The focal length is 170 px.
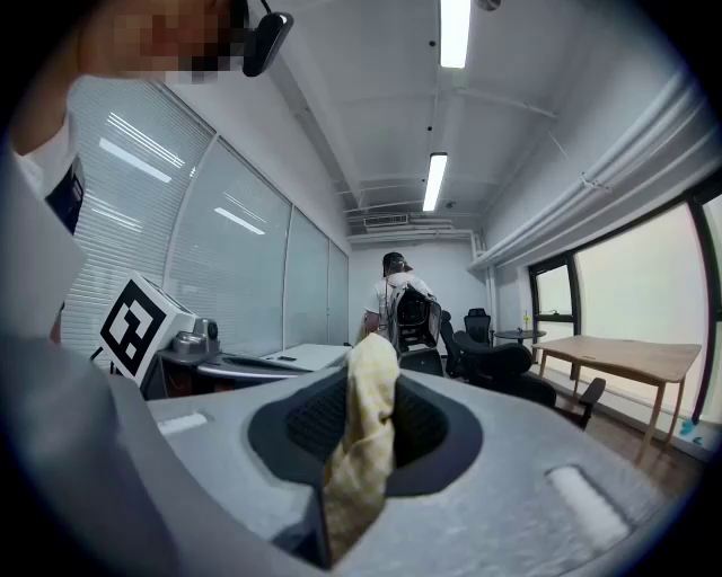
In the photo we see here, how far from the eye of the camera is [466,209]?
3619 millimetres

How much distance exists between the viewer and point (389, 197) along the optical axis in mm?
3580

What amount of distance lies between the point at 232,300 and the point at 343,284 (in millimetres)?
2690

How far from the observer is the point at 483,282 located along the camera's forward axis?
3651mm

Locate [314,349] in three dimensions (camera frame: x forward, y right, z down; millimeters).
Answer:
(1837, -564, 748)

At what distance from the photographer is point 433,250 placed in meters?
4.076

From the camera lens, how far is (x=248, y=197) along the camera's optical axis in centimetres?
131.6

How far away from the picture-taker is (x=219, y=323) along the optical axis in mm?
1061

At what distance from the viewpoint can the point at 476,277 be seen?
3.711 meters

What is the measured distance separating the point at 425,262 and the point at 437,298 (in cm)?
93.1

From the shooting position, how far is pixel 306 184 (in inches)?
89.87

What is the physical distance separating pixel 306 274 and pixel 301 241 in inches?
17.95

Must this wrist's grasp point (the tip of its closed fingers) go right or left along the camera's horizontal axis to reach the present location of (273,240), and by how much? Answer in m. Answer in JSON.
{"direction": "left", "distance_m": 0.958}

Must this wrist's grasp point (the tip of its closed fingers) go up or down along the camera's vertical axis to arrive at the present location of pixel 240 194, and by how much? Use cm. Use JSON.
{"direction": "up", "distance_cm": 85.5}

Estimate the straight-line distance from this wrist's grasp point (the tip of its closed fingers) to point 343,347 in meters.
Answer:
2.048

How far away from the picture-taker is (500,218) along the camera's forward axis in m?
2.793

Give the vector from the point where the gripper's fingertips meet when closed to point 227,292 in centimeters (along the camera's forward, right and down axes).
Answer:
(104.5, -107.9, 1.1)

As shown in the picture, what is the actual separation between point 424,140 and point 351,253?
3001 millimetres

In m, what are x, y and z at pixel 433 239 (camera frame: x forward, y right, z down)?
(4.116, 1.792, -1.153)

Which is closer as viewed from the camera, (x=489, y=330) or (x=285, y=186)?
(x=285, y=186)

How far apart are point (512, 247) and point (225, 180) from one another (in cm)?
372.7

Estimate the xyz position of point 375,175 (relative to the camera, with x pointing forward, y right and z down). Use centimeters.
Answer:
(294.5, 21.9, -209.6)

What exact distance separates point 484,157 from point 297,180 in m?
2.981

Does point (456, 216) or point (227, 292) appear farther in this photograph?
point (456, 216)

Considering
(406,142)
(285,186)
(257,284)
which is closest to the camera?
(257,284)

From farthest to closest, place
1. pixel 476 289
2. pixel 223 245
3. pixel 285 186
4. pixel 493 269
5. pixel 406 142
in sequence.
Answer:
pixel 476 289, pixel 493 269, pixel 406 142, pixel 285 186, pixel 223 245

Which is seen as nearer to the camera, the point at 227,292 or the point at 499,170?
the point at 227,292
